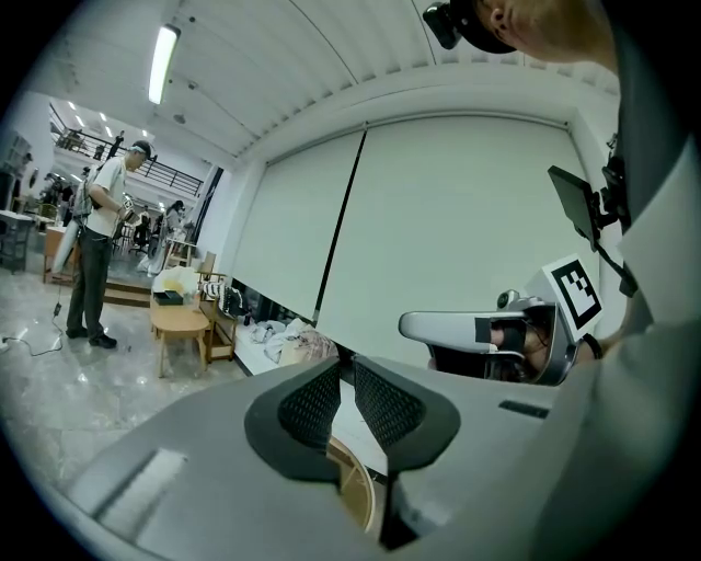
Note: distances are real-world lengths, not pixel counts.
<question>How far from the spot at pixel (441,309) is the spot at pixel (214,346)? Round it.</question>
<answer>Around 197cm.</answer>
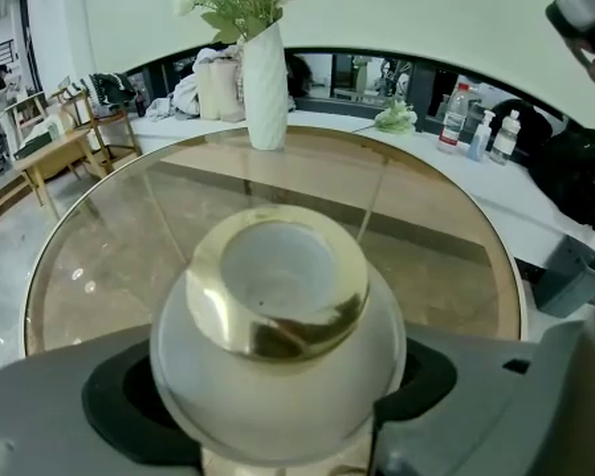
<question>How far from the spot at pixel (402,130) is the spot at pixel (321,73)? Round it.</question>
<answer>Around 51cm.</answer>
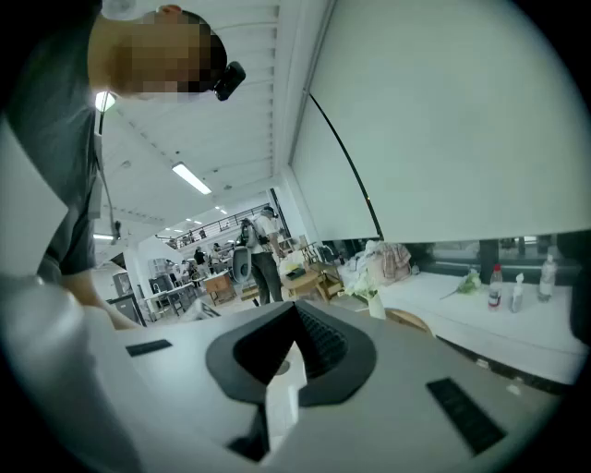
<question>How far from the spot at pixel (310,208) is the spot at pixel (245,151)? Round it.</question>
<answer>Around 171cm.</answer>
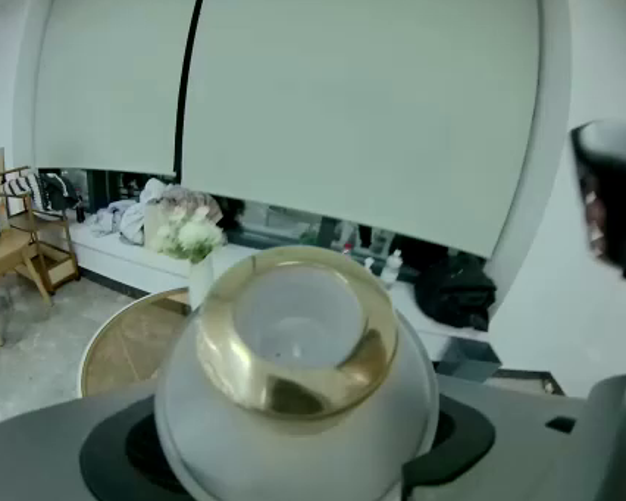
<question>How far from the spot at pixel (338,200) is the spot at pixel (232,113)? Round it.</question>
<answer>Around 66cm.</answer>
